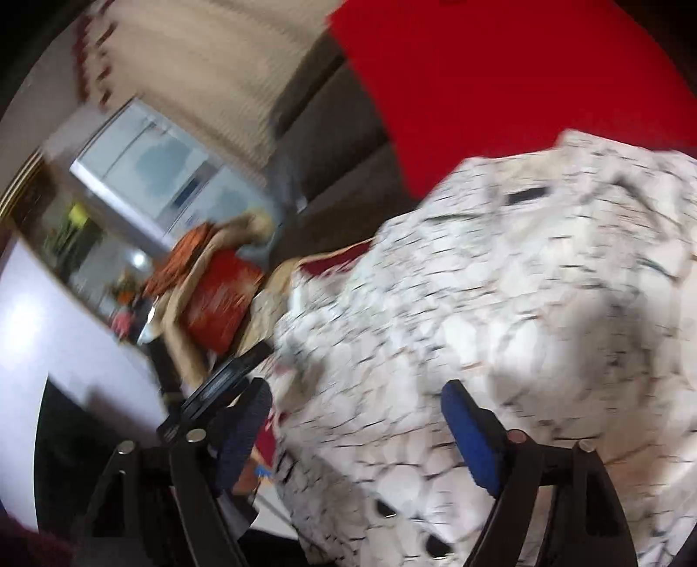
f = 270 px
Between the point at column 275, row 241 and the point at column 319, row 183, which is nearer the lens? Reply in plain English.
It looks like the point at column 319, row 183 is nearer.
Compute the depth of the point at column 451, row 121 in camera coordinates. Reply in plain English.
Depth: 0.291m.
distance camera the point at column 230, row 307
Reply in plain English.
About 0.757m from the camera.
Distance of the point at column 369, row 279 from the lens? Reply in plain English.
0.327m or so.
How far do you reckon the point at column 555, row 335 is from the point at column 377, row 280? Reply in plain English.
~0.215m
